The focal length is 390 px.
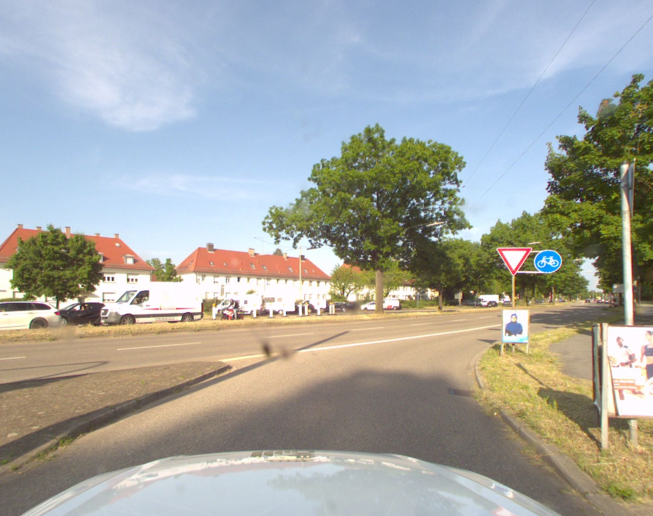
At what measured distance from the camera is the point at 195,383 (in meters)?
6.79

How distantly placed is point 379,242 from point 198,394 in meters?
25.8

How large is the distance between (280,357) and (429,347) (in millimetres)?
6139

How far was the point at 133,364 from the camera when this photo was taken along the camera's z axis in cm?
882

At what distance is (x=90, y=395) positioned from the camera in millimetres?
5356

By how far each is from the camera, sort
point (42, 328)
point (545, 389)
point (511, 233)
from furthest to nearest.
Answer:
point (511, 233)
point (42, 328)
point (545, 389)

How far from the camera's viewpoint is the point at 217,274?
66.4 m

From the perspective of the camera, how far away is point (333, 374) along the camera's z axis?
8302mm

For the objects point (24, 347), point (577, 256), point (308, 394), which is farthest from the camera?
point (577, 256)

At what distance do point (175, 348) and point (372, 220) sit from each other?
1907 cm

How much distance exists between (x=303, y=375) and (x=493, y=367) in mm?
4444

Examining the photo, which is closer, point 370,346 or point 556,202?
point 370,346

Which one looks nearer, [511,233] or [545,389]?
[545,389]

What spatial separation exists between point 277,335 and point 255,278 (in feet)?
188

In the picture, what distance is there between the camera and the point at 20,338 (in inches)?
482

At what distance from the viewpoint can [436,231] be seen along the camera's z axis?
35598mm

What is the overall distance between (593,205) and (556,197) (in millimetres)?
1775

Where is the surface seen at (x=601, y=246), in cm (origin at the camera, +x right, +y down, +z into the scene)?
(1328, -42, 2133)

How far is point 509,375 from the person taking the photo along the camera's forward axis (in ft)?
27.1

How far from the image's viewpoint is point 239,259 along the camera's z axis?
2910 inches

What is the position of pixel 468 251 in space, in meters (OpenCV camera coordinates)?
(27.33, -0.96, 82.08)

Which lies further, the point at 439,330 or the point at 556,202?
the point at 439,330

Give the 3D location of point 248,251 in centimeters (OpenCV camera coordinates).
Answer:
(-1581, -128, 7746)
